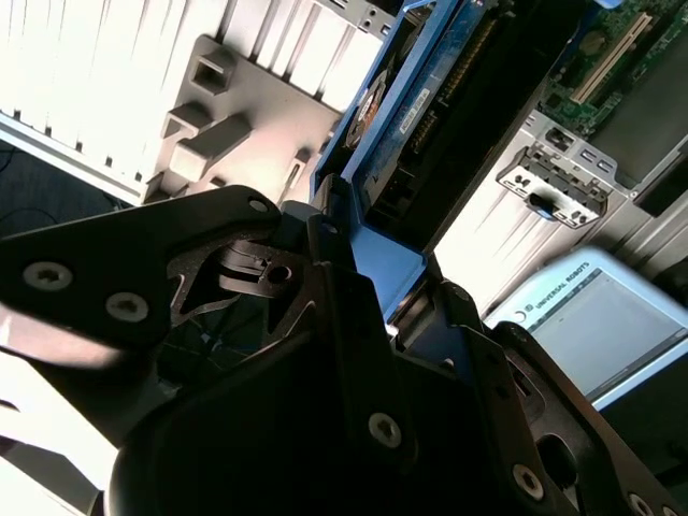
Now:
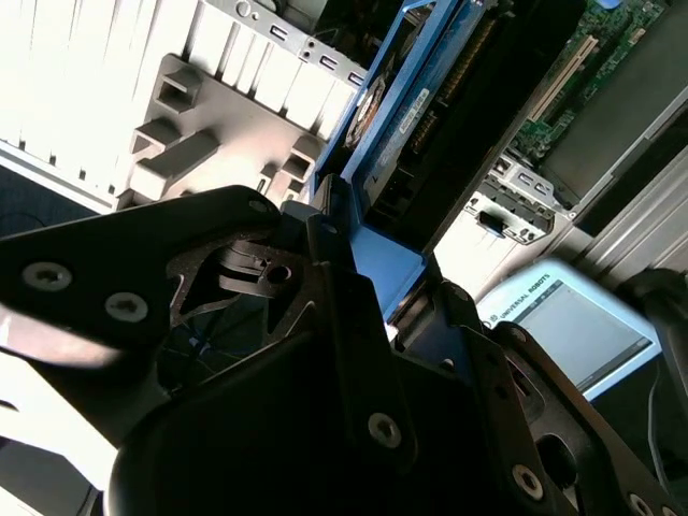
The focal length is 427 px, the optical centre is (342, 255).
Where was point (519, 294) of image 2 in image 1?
[557, 283]
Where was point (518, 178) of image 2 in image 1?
[581, 155]
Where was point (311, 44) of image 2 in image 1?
[372, 13]
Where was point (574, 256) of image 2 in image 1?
[613, 244]
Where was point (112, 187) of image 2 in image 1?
[139, 175]
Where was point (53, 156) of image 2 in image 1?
[79, 142]
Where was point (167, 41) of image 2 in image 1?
[200, 24]
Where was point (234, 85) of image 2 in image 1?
[269, 67]
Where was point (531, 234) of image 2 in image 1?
[583, 217]
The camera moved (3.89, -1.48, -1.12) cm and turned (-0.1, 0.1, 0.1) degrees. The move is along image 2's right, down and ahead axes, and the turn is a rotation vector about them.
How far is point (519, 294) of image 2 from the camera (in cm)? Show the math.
In image 1: (557, 283)
Lens distortion: small
Corrected for the turn = (557, 283) rotated by (0.1, -0.1, -0.1) degrees = (556, 282)
Disparity in x = 556 - 519 = 37 px
Pixels from centre = 556 - 342 = 214 px
Depth = (focal length * move right - pixels from centre * move ahead) / disparity = (427 * 3.89 - 214 * (-1.12)) / 37 = (1661.03 - (-239.68)) / 37 = 1900.71 / 37 = 51.4 cm
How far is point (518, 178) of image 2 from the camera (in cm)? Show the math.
In image 1: (581, 155)
Lens distortion: small
Corrected for the turn = (581, 155) rotated by (0.1, -0.1, -0.1) degrees = (580, 154)
Disparity in x = 580 - 518 = 62 px
Pixels from centre = 580 - 342 = 238 px
Depth = (focal length * move right - pixels from centre * move ahead) / disparity = (427 * 3.89 - 238 * (-1.12)) / 62 = (1661.03 - (-266.56)) / 62 = 1927.59 / 62 = 31.1 cm
